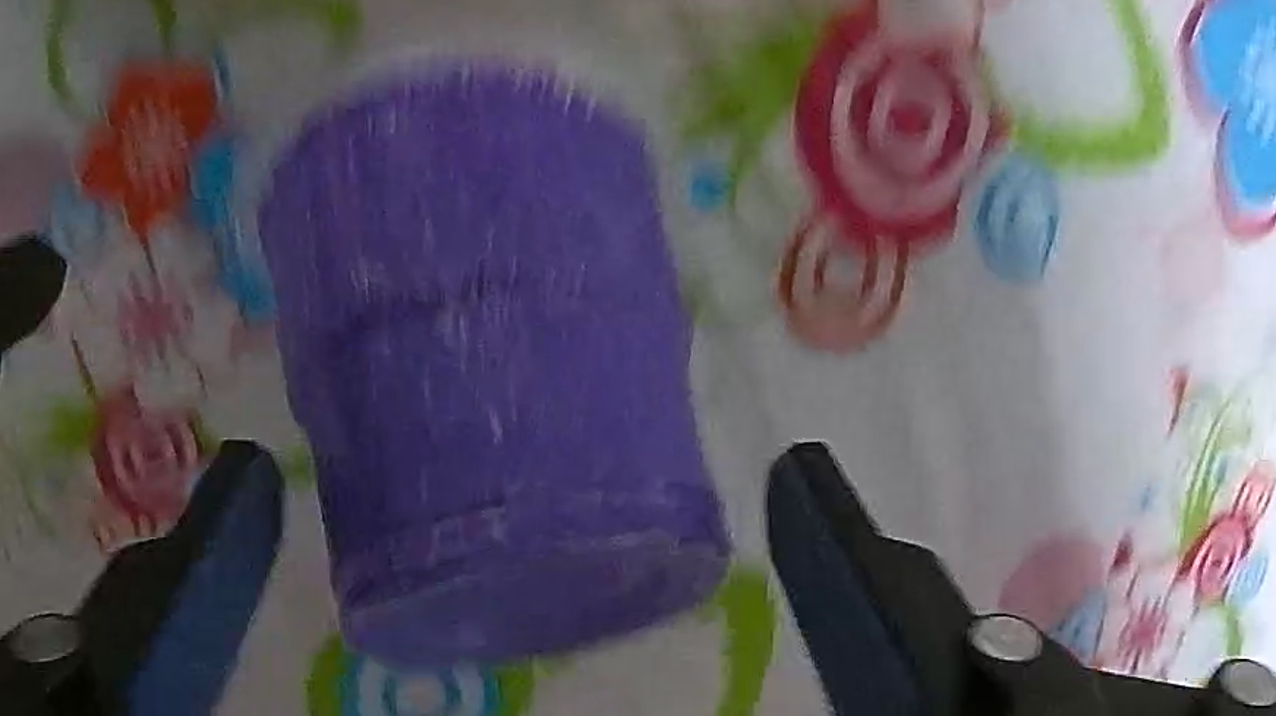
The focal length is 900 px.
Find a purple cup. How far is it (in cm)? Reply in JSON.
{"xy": [484, 333], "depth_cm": 10.9}
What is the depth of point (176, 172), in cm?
18.9
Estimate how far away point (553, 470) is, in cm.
10.1
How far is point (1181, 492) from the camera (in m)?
0.192
